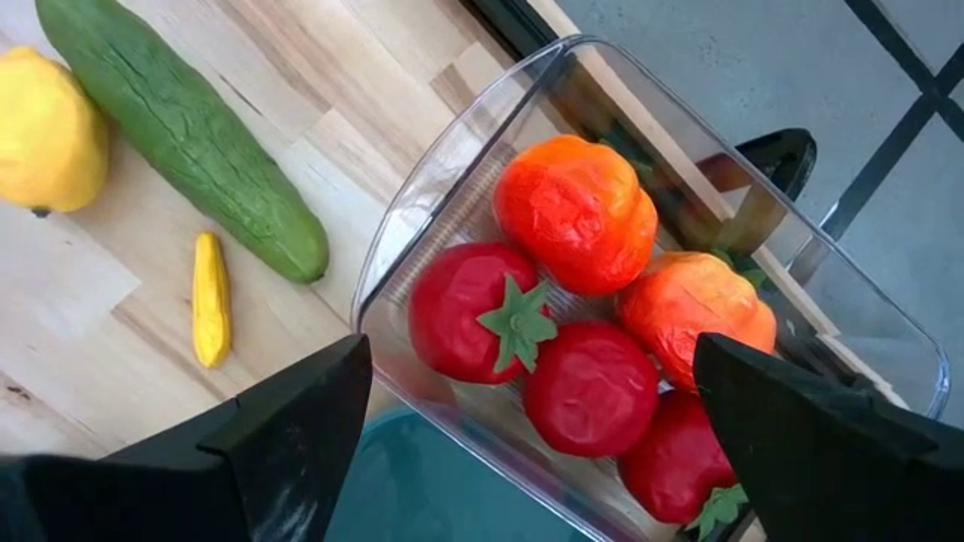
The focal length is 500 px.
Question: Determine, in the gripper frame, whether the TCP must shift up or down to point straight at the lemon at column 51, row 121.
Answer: Up.

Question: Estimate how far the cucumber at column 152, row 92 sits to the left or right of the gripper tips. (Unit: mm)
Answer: Left by 157 mm.

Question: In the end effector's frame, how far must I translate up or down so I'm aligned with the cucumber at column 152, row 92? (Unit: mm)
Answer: Up by 55 mm.

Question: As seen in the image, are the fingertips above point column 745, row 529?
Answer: Yes.

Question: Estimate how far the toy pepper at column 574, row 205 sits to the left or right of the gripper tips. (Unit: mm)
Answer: Right by 26 mm.

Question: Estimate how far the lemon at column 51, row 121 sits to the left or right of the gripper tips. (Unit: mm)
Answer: Left by 191 mm.

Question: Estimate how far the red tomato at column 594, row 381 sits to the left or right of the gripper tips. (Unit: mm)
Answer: Right by 38 mm.

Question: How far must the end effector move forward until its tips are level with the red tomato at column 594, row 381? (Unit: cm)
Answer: Around 10.1 cm.

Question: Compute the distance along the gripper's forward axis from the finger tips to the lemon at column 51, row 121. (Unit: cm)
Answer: Around 11.5 cm.

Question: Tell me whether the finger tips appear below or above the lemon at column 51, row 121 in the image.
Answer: Below.

